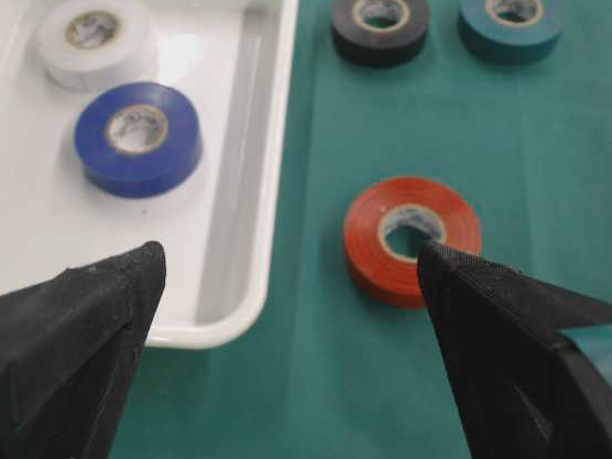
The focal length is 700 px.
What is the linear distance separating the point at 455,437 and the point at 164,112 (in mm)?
249

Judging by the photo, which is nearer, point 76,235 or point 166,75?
point 76,235

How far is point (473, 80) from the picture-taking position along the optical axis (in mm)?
466

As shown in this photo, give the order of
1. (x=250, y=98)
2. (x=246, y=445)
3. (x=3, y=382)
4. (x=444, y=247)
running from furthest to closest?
(x=250, y=98) → (x=246, y=445) → (x=444, y=247) → (x=3, y=382)

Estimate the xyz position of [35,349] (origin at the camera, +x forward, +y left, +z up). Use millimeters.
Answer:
(99, 39, -17)

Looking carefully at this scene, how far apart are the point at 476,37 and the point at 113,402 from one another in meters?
0.401

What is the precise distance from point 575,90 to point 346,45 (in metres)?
0.152

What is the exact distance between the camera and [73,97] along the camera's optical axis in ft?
1.510

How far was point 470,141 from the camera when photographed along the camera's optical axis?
44.1 cm

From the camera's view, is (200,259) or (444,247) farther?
(200,259)

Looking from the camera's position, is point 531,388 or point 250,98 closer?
point 531,388

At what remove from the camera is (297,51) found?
48.1 cm

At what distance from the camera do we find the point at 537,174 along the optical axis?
42.8 cm

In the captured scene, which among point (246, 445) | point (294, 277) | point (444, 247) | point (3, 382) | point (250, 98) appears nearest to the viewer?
point (3, 382)

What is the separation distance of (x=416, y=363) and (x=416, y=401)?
0.065 ft

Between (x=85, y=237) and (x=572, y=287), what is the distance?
0.277m

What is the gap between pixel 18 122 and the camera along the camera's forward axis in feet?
1.472

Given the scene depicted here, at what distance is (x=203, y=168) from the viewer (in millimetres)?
430

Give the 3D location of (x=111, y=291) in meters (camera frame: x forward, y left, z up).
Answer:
(0.129, 0.036, -0.011)

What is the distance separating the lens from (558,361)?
0.312 feet

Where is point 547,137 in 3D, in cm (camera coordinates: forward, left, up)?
(44.2, -15.1, 5.8)

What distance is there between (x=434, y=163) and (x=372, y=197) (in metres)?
0.057

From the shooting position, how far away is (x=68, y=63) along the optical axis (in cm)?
45.3
